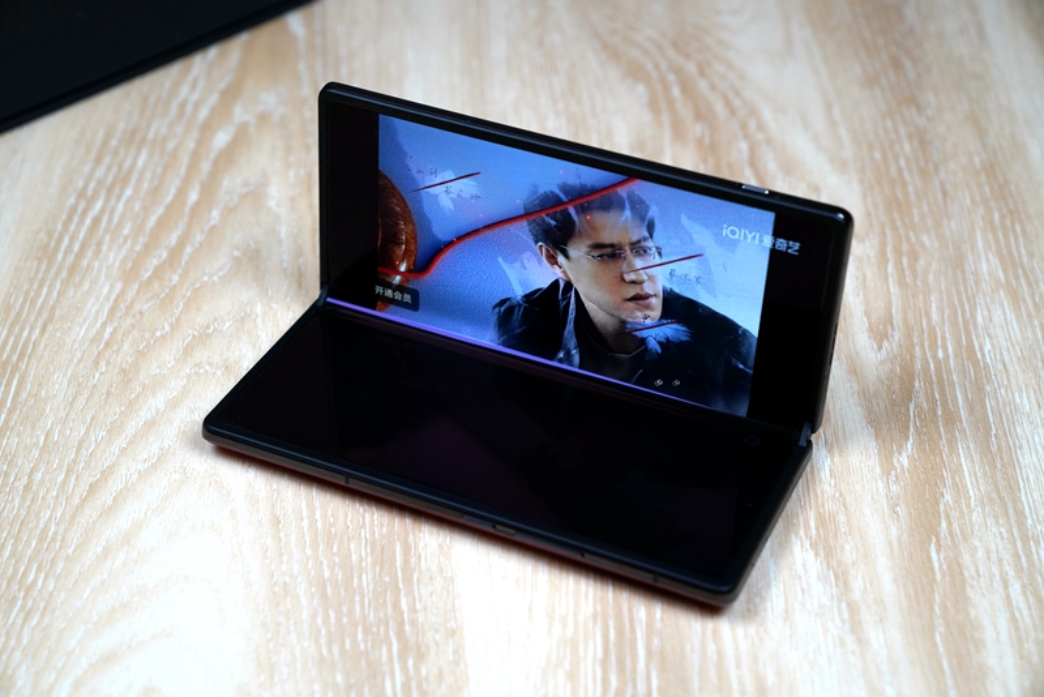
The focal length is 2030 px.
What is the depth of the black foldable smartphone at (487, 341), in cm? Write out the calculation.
Opposite edges: (321, 261), (821, 422)
Real span across the view ≈ 14.7 cm
Span in pixels = √((821 − 321)² + (422 − 261)²) = 525 px
Distance = focal length × real span ÷ span in pixels = 2030 × 14.7 ÷ 525 = 56.8 cm
